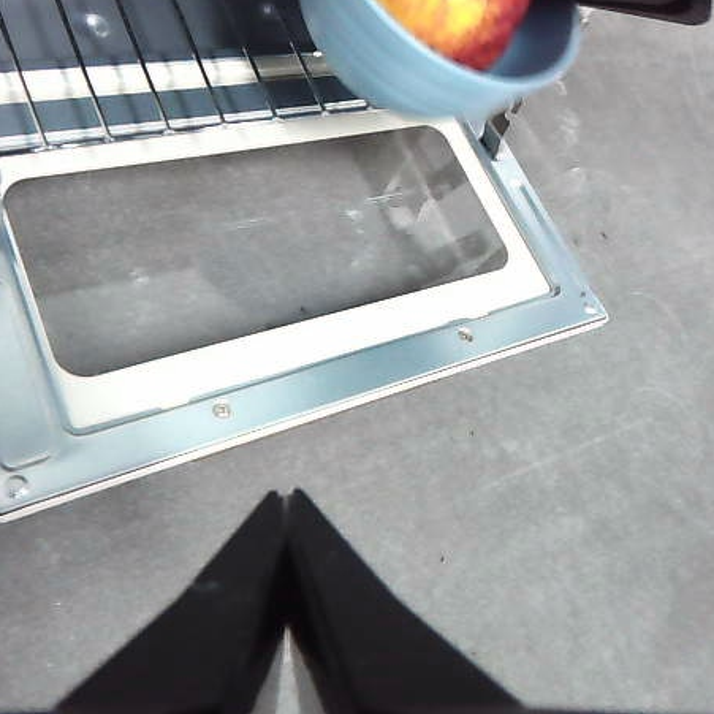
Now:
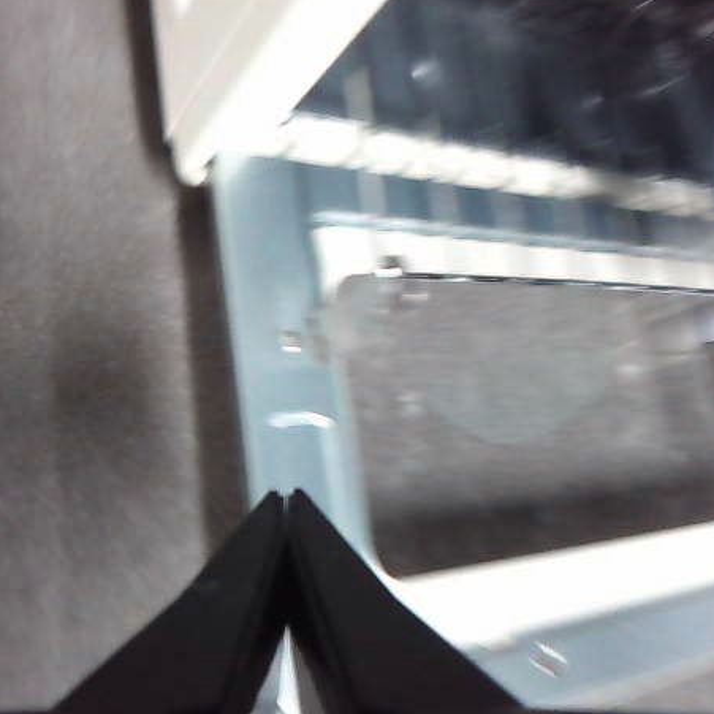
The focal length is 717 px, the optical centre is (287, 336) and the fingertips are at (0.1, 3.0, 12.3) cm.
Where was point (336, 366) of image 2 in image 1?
[3, 242]
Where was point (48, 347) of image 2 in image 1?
out of view
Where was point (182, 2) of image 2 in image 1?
out of view
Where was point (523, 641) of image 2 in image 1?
[198, 401]
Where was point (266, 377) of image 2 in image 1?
out of view
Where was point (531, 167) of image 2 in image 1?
[188, 69]
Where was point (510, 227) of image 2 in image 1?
[169, 117]
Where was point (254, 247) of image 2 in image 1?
out of view
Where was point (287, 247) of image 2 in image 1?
out of view
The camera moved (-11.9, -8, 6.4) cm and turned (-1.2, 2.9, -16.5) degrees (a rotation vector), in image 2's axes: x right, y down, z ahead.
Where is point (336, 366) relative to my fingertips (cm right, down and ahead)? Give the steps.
In image 1: (3, 242)
Lens distortion: small
With the camera's turn undone = (3, 242) rotated by (1.2, -2.9, 16.5) degrees = (1, 141)
Parallax in x = 1 - 336 = -335 px
Pixels from centre = 1 - 287 = -286 px
Depth = (focal length * move right - pixels from centre * move ahead) / parallax = (717 * (-11.9) - (-286) * 6.4) / (-335) = (-8532.3 - (-1830.4)) / (-335) = -6701.9 / (-335) = 20.0 cm
Right of the camera = (x - centre x) * depth / focal length = (336 - 287) * 20.0 / 717 = 1.4 cm
Down from the camera = (y - centre y) * depth / focal length = (366 - 336) * 20.0 / 717 = 0.8 cm
Offset = (right, down, depth) - fingertips = (1.4, 0.8, 20.0) - (0.1, 3.0, 12.3) = (1.3, -2.2, 7.7) cm
Between the fingers? no
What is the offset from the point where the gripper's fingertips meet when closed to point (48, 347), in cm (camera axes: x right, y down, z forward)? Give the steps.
In image 1: out of view, so can't triangulate
Depth ≈ 21.2 cm
Right of the camera = (x - centre x) * depth / focal length = (48 - 287) * 21.2 / 717 = -7.1 cm
Down from the camera = (y - centre y) * depth / focal length = (347 - 336) * 21.2 / 717 = 0.3 cm
Offset = (right, down, depth) - fingertips = (-7.1, 0.3, 21.2) - (0.1, 3.0, 12.3) = (-7.2, -2.7, 8.9) cm
Between the fingers? no
